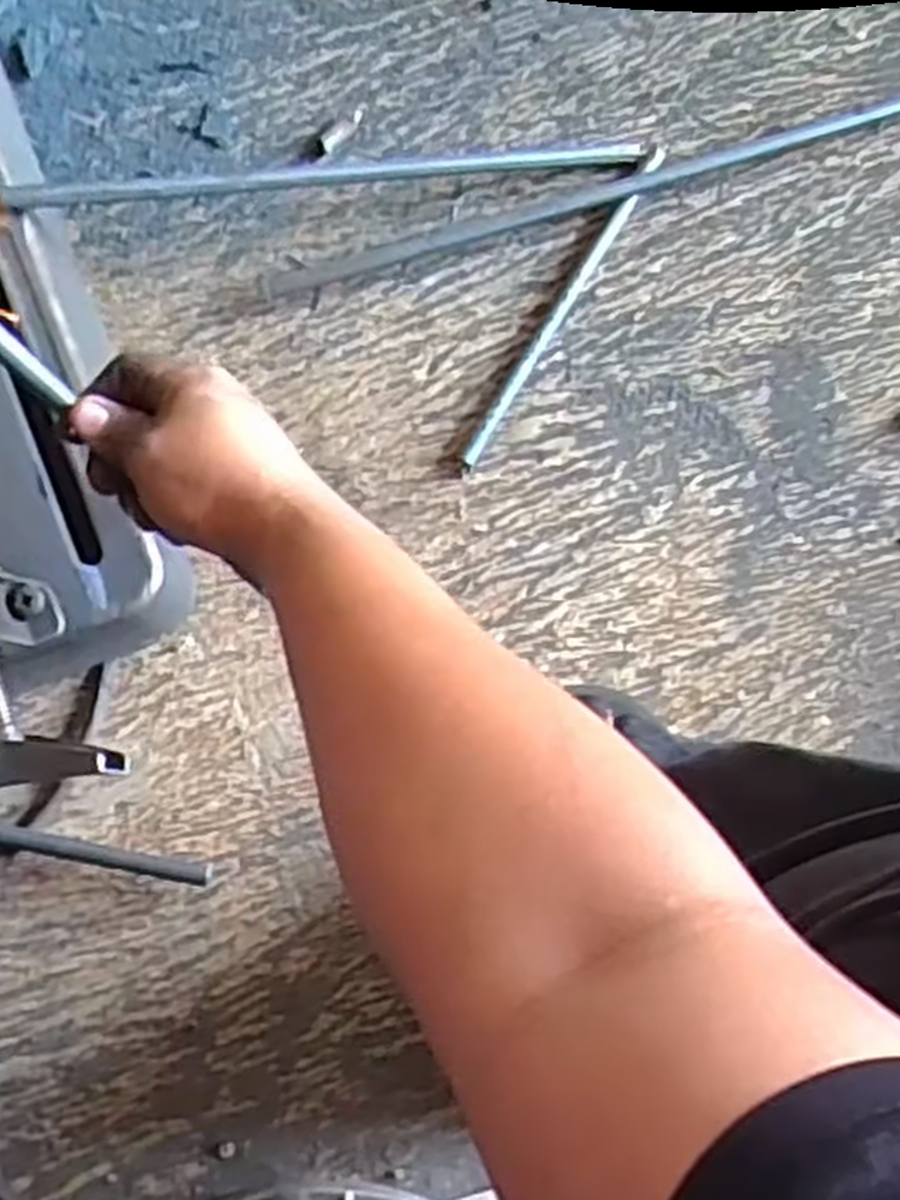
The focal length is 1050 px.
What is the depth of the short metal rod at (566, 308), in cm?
68.0
